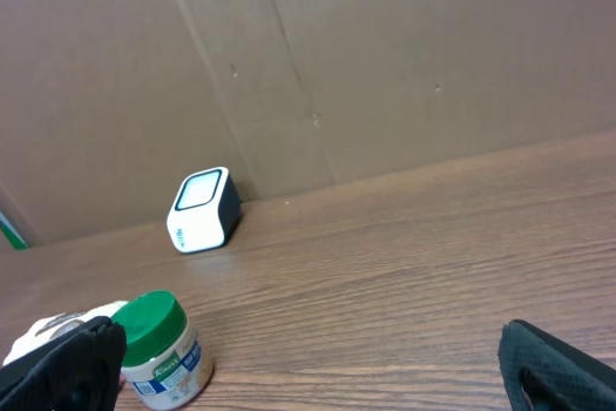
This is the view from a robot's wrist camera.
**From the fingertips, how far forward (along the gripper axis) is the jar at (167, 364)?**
Roughly 150 mm ahead of the tips.

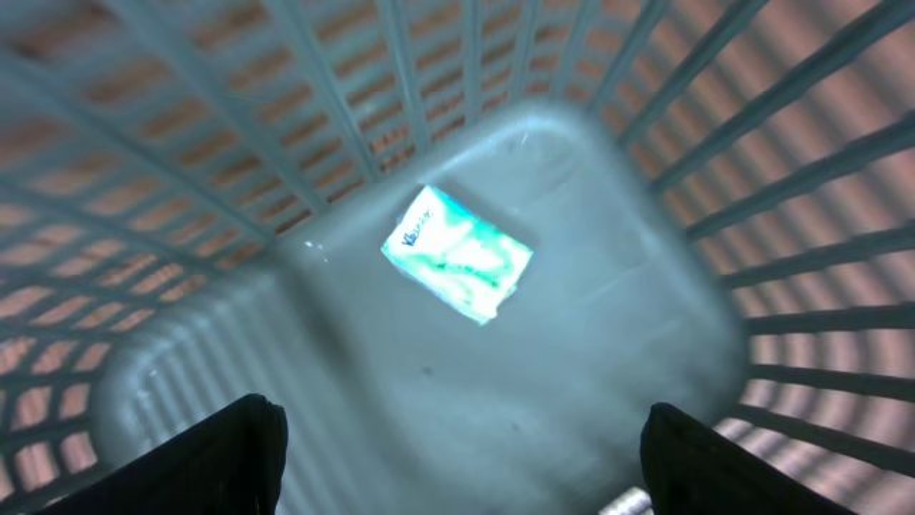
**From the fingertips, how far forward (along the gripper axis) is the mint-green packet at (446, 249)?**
Roughly 173 mm ahead of the tips.

